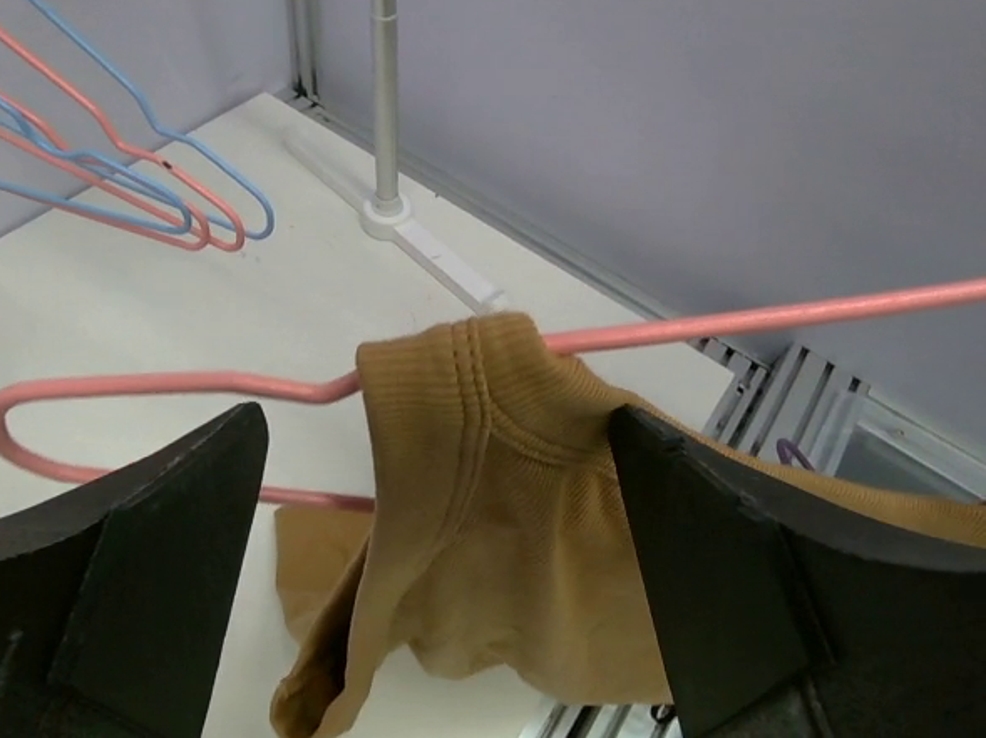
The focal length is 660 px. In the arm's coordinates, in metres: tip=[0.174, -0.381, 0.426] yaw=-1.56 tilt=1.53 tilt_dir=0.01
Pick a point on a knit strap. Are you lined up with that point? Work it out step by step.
Knit strap: pixel (484, 437)
Where the gripper would land if lowered vertically: (444, 427)
Offset right in the picture ≈ 0.008 m
Offset up in the picture ≈ -0.006 m
Picture right, in the arm's axes = (cos(yaw), sin(yaw)) = (cos(-1.56), sin(-1.56)) = (0.011, -1.000)
Picture up, in the arm's axes = (-sin(yaw), cos(yaw)) = (1.000, 0.011)
Move = offset right · picture right + offset up · picture up = 0.008 · (0.011, -1.000) + (-0.006) · (1.000, 0.011) = (-0.006, -0.008) m
Goal = tip + move = (0.174, -0.381) + (-0.006, -0.008) = (0.168, -0.389) m
Length of the move = √((-0.006)² + (-0.008)²) = 0.010 m
Lined up (within 0.02 m)? 0.010 < 0.02, so yes
